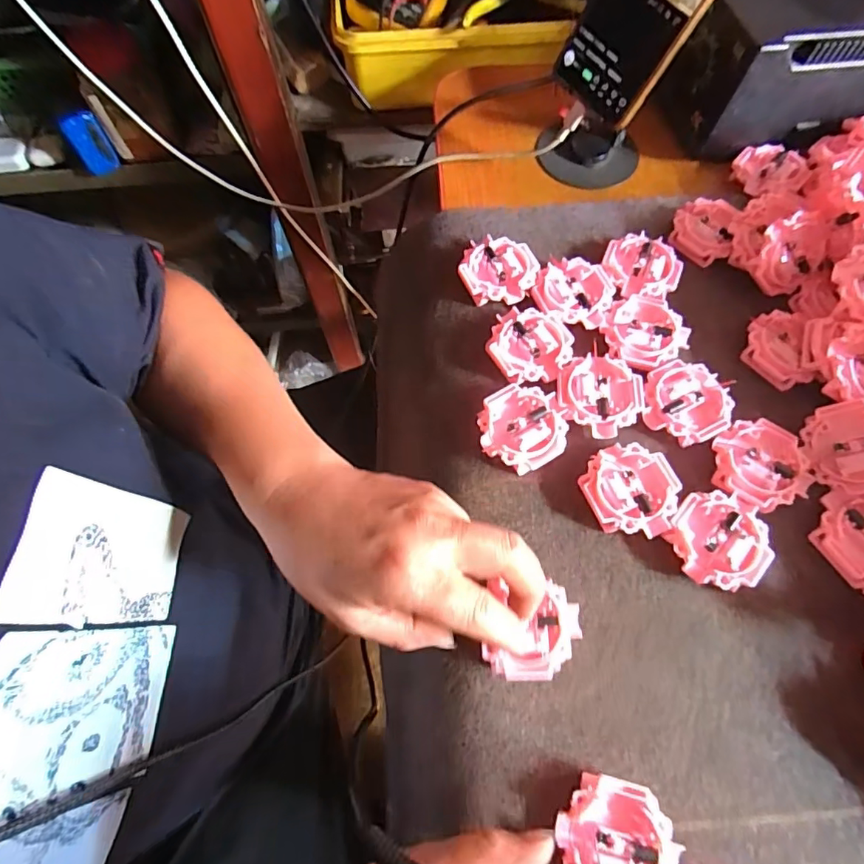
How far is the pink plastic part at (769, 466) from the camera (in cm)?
30.9
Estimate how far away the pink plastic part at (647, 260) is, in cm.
36.7
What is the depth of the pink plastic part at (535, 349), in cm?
34.2
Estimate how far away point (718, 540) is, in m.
0.285
